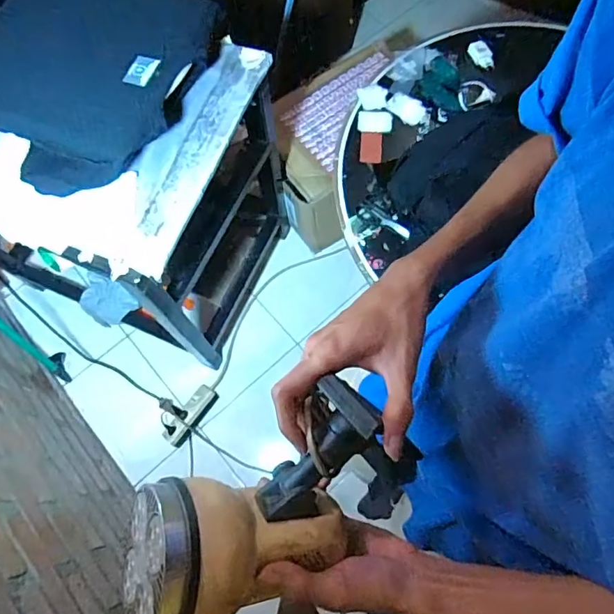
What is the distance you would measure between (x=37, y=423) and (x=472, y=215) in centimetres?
119.9

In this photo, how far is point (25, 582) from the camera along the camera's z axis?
32.03 inches

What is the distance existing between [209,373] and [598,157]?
1408 mm

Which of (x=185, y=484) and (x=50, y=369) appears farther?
(x=50, y=369)

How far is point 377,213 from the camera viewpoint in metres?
1.11

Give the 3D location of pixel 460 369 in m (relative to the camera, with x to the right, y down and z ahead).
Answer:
(0.136, 0.055, 0.428)

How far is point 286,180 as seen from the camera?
1438 millimetres

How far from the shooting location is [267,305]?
1613mm

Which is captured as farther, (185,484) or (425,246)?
(425,246)

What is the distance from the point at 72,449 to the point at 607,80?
1356mm

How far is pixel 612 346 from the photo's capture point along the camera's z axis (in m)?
0.25

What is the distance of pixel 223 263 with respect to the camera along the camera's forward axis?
1.45m

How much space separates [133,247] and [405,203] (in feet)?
1.96

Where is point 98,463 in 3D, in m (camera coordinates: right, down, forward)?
(-0.570, 0.427, 1.361)

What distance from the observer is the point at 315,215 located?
1.47m

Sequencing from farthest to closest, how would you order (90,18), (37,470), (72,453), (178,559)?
(72,453)
(37,470)
(90,18)
(178,559)

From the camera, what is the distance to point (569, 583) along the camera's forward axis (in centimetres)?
39.0

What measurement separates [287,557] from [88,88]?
0.91 meters

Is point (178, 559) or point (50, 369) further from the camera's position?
point (50, 369)

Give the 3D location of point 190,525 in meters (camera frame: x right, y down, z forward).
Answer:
(-0.075, 0.141, 0.323)

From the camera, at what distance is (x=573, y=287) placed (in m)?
0.27

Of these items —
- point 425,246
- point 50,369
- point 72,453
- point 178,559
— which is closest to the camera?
point 178,559

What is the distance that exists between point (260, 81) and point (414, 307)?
825 mm
